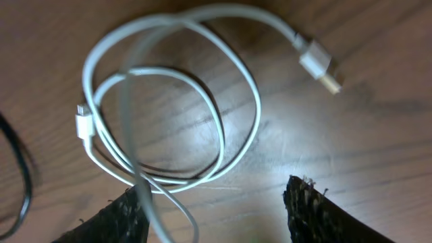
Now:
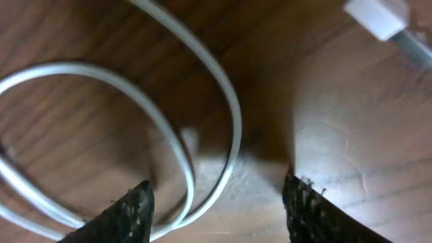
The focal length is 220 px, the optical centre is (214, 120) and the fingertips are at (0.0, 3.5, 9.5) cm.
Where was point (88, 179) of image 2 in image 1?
[152, 142]
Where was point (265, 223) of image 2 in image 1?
[264, 185]
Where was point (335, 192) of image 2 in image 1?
[313, 167]
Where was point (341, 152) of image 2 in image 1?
[319, 141]
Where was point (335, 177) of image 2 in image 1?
[314, 157]
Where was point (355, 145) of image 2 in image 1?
[328, 138]
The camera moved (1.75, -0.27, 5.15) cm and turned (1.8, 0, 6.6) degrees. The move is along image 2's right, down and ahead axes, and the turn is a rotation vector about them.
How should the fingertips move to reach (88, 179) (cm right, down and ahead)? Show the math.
Match in image 1: (152, 142)
Lens distortion: small
Without the rotation = (152, 142) rotated by (-1.8, 0, -6.6) degrees = (155, 156)
Disparity in x = 155 - 88 = 67 px
Pixels from centre = 155 - 214 = -59 px
Depth = (focal length * move right - pixels from centre * move ahead) / disparity = (220 * 1.75 - (-59) * 5.15) / 67 = (385 - (-303.85)) / 67 = 688.85 / 67 = 10.3 cm
Right of the camera = (x - centre x) * depth / focal length = (88 - 214) * 10.3 / 220 = -5.9 cm
Down from the camera = (y - centre y) * depth / focal length = (179 - 120) * 10.3 / 220 = 2.8 cm
Offset = (right, down, depth) - fingertips = (-5.9, 2.8, 10.3) - (0.0, 3.5, 9.5) = (-5.9, -0.7, 0.8) cm
If I closed now, would that point be between the fingertips? no
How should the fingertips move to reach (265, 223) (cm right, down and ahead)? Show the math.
Match in image 1: (264, 185)
Lens distortion: small
Without the rotation = (264, 185) rotated by (-1.8, 0, -6.6) degrees = (272, 186)
Disparity in y = 186 - 223 = -37 px
Pixels from centre = 186 - 120 = 66 px
Depth = (focal length * move down - pixels from centre * move ahead) / disparity = (220 * (-0.27) - 66 * 5.15) / (-37) = (-59.4 - 339.9) / (-37) = -399.3 / (-37) = 10.8 cm
Right of the camera = (x - centre x) * depth / focal length = (265 - 214) * 10.8 / 220 = 2.5 cm
Down from the camera = (y - centre y) * depth / focal length = (223 - 120) * 10.8 / 220 = 5.1 cm
Offset = (right, down, depth) - fingertips = (2.5, 5.1, 10.8) - (0.0, 3.5, 9.5) = (2.5, 1.6, 1.3) cm
If I closed now, would that point be between the fingertips? no
